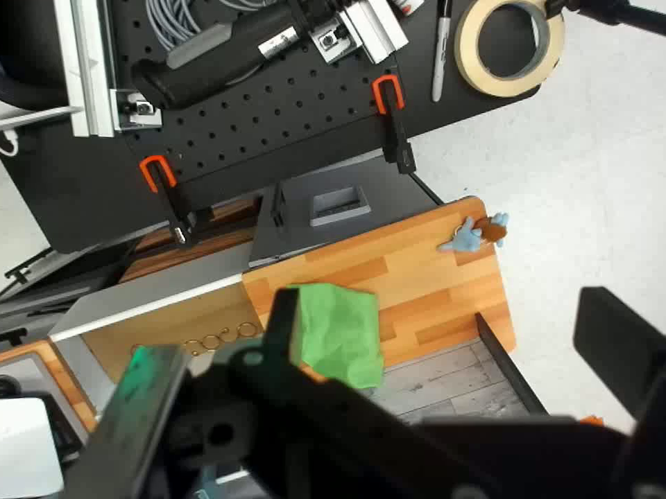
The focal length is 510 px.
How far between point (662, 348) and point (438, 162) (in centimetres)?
120.4

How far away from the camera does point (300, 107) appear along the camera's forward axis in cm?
55.5

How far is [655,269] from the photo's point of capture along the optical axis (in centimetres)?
139.7

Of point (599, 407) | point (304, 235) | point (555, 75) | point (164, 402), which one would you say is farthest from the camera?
point (599, 407)

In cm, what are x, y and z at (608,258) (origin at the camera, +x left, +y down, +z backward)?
(-77.2, 2.6, -138.4)

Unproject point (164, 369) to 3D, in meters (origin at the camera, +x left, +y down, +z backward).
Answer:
(0.035, 0.025, -0.107)

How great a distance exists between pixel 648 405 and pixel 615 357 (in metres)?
0.05

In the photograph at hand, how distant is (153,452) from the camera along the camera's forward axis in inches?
3.37

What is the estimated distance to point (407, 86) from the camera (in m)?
0.55

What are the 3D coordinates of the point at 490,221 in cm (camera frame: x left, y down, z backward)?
(-23.2, -4.1, -73.8)

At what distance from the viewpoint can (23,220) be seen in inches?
53.66

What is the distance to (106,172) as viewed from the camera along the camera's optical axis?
0.59 m

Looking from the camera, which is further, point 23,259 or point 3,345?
point 23,259

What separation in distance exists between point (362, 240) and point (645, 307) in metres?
1.09

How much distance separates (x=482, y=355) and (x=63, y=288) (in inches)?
34.30

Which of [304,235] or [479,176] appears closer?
[304,235]

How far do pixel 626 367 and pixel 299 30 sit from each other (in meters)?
0.46

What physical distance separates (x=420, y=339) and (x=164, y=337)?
46.7cm

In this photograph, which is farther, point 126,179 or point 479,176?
point 479,176

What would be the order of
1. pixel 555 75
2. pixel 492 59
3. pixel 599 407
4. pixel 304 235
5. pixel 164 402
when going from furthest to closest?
1. pixel 599 407
2. pixel 555 75
3. pixel 304 235
4. pixel 492 59
5. pixel 164 402

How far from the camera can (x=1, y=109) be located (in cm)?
52.2

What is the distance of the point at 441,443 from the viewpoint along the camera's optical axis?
8.3cm

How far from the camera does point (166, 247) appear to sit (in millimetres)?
1142
